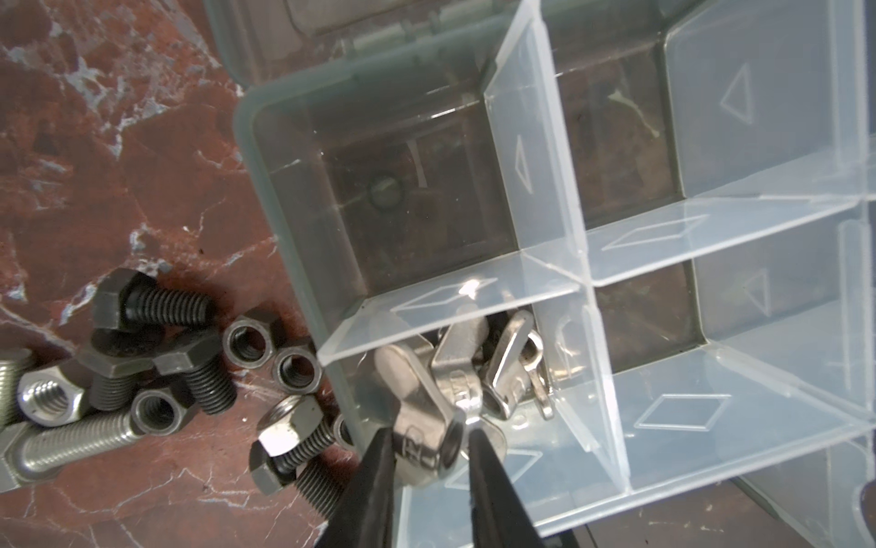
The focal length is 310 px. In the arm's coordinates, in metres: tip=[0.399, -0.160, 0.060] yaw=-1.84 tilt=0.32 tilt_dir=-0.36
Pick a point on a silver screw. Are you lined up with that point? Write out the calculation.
Silver screw: at (71, 443)
Going straight down, the gripper lands at: (433, 450)
Offset right in the image ≈ -0.150 m
Offset up in the image ≈ -0.021 m, ignoring height (the point only appears above the landing spot because of the viewpoint)
Image right, in the arm's axes = (cos(yaw), sin(yaw)) = (cos(-1.84), sin(-1.84)) = (-0.266, -0.964)
Image up, in the arm's axes = (-sin(yaw), cos(yaw)) = (0.964, -0.266)
Move = offset right × image right + offset up × image up = -0.150 × (-0.266, -0.964) + (-0.021) × (0.964, -0.266) = (0.020, 0.150) m
Target = tip + move = (0.399, -0.160) + (0.020, 0.150) = (0.419, -0.010) m
Length of the move = √(0.020² + 0.150²) = 0.151 m
Lined up (within 0.02 m)? 0.151 ≥ 0.02, so no
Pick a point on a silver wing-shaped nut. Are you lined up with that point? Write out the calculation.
Silver wing-shaped nut: at (422, 403)
Going straight down, the gripper lands at: (433, 450)
Offset right in the image ≈ -0.003 m
Offset up in the image ≈ 0.008 m
Image right, in the arm's axes = (cos(yaw), sin(yaw)) = (cos(-1.84), sin(-1.84)) = (-0.266, -0.964)
Image up, in the arm's axes = (-sin(yaw), cos(yaw)) = (0.964, -0.266)
Move = offset right × image right + offset up × image up = -0.003 × (-0.266, -0.964) + 0.008 × (0.964, -0.266) = (0.009, 0.001) m
Target = tip + move = (0.399, -0.160) + (0.009, 0.001) = (0.408, -0.159) m
Length of the move = √(0.009² + 0.001²) = 0.009 m
Lined up (within 0.02 m)? 0.009 < 0.02, so yes
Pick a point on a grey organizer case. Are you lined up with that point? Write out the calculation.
Grey organizer case: at (265, 156)
Going straight down, the gripper lands at: (433, 450)
Offset right in the image ≈ -0.045 m
Offset up in the image ≈ 0.080 m
Image right, in the arm's axes = (cos(yaw), sin(yaw)) = (cos(-1.84), sin(-1.84)) = (-0.266, -0.964)
Image up, in the arm's axes = (-sin(yaw), cos(yaw)) = (0.964, -0.266)
Move = offset right × image right + offset up × image up = -0.045 × (-0.266, -0.964) + 0.080 × (0.964, -0.266) = (0.089, 0.022) m
Target = tip + move = (0.399, -0.160) + (0.089, 0.022) = (0.488, -0.138) m
Length of the move = √(0.089² + 0.022²) = 0.092 m
Lined up (within 0.02 m)? 0.092 ≥ 0.02, so no
